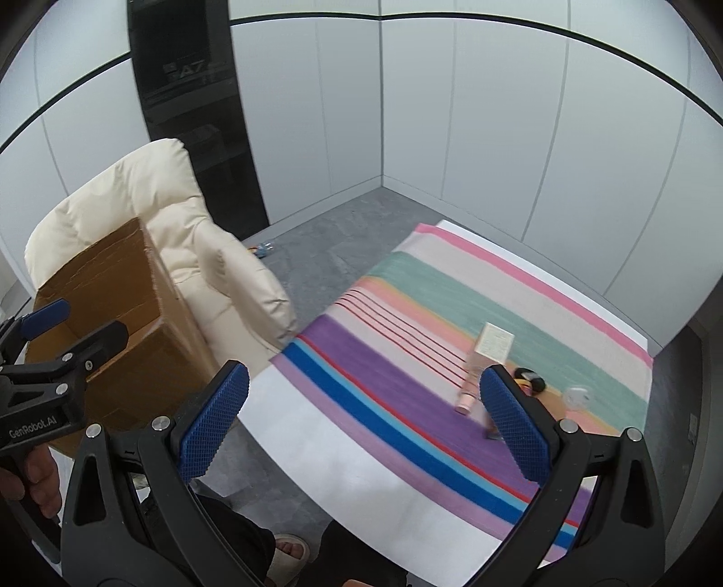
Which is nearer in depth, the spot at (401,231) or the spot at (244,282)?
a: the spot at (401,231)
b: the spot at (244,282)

b

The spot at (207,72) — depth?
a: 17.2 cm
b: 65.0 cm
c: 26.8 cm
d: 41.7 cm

b

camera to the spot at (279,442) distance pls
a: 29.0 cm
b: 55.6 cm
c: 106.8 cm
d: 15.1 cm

a

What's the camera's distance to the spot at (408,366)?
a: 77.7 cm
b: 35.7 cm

b

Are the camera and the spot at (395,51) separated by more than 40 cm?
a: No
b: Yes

b

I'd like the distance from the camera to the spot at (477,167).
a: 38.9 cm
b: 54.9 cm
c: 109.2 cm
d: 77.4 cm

c

